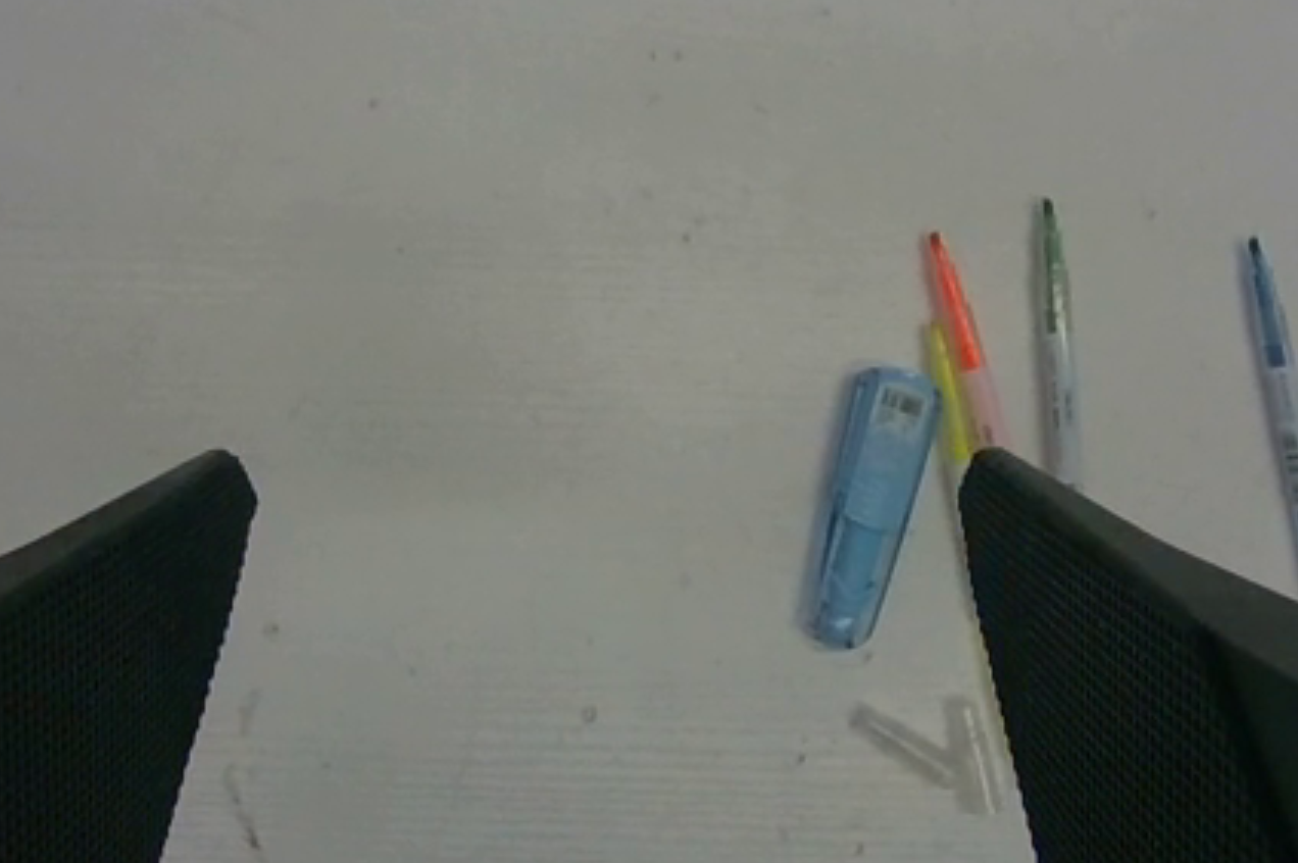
Edge to edge, how wide is the blue-capped marker @ (892, 402) (inches)? Roughly is fine. Digits only.
1
How far is the blue-capped marker @ (892, 402) located from the thin blue pen @ (1271, 332) (inches)? Roughly is fine. Digits only.
6
I'm curious how long the blue-capped marker @ (892, 402) is. I need it in inches. Roughly is fine. Digits only.
3
